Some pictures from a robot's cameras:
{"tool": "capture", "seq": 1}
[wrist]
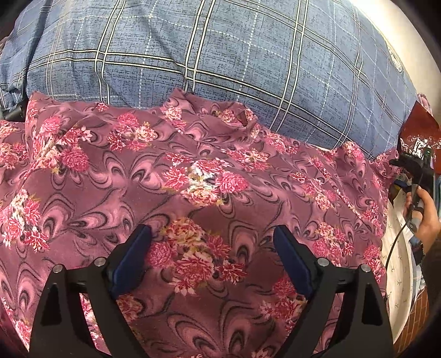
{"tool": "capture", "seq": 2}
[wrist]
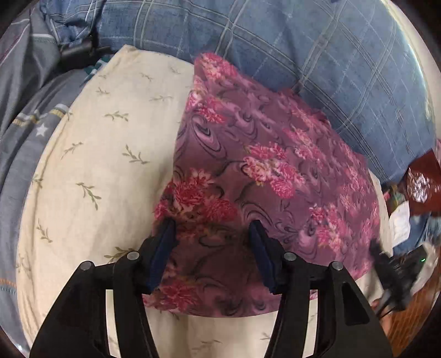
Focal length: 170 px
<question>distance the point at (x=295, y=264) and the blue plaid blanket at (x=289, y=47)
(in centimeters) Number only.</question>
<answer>27.0</answer>
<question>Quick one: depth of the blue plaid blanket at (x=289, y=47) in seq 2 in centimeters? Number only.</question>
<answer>17.3</answer>
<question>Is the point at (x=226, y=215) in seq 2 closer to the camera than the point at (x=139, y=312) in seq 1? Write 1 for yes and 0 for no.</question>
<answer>0</answer>
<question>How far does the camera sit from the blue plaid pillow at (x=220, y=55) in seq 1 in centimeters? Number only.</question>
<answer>17.9</answer>
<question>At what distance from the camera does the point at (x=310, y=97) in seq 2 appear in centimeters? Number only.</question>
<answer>23.1</answer>
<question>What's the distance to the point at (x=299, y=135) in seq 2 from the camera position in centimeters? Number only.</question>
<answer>20.3</answer>
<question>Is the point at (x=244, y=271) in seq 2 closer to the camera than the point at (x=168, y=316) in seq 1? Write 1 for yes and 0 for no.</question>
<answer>0</answer>
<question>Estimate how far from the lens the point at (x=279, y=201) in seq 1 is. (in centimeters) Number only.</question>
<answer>13.6</answer>
